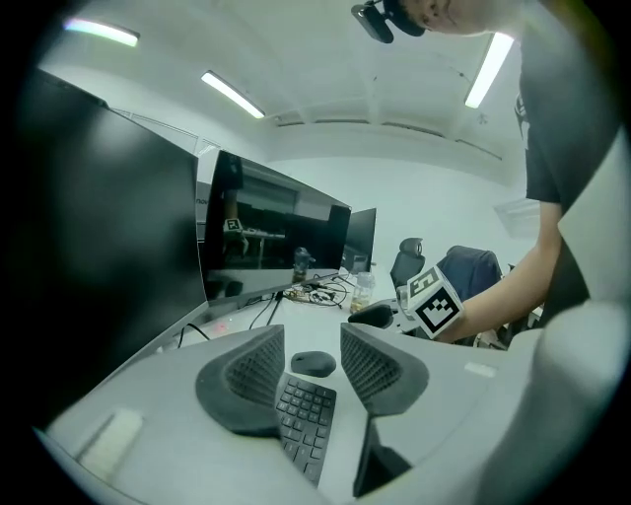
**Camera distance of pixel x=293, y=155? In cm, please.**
It's 303.7 centimeters away.

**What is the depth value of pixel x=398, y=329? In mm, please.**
That's 202 millimeters.

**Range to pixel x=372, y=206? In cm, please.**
Looks like 256.8 centimeters.

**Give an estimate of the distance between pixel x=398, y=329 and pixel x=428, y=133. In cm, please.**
~385.4 centimeters

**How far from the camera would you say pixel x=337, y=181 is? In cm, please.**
Approximately 275.4 centimeters.

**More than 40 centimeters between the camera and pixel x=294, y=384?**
no

